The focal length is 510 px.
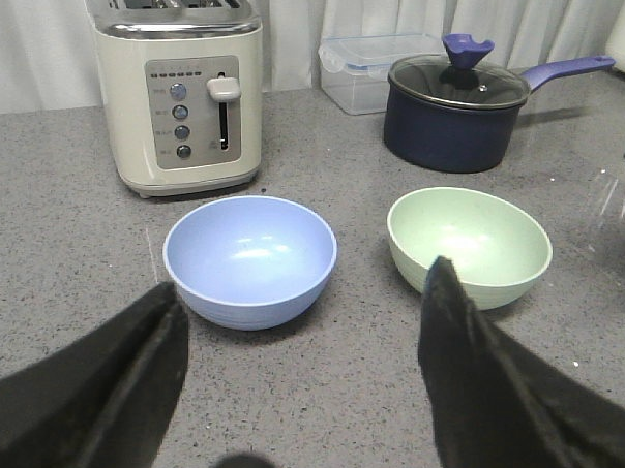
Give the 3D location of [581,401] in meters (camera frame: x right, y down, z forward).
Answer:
(0.038, 0.024, 0.074)

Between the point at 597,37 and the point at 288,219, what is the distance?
0.833 m

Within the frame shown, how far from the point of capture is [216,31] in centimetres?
43.9

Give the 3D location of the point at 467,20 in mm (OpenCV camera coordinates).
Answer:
(258, -357, 832)

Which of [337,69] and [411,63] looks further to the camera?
[337,69]

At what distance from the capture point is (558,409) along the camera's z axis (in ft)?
0.235

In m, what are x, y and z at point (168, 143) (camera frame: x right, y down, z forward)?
(-0.138, -0.087, 0.483)

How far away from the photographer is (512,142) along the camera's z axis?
2.265 ft

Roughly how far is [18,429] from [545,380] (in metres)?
0.073

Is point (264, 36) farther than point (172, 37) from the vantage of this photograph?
Yes

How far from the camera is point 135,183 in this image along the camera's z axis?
509 millimetres

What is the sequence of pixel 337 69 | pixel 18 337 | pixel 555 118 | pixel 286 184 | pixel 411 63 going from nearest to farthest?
pixel 18 337
pixel 286 184
pixel 411 63
pixel 337 69
pixel 555 118

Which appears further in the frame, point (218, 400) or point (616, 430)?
point (218, 400)

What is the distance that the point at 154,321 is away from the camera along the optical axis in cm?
9.7

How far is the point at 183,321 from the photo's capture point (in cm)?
10.9

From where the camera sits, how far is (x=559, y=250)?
505 mm

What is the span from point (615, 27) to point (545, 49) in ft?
0.378

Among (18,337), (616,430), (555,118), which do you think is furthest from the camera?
(555,118)

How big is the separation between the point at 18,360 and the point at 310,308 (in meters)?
0.217

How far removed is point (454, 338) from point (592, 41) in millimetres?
1065

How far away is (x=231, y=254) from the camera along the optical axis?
0.448m

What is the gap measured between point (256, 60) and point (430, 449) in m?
0.359

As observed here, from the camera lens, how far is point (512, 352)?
86 mm
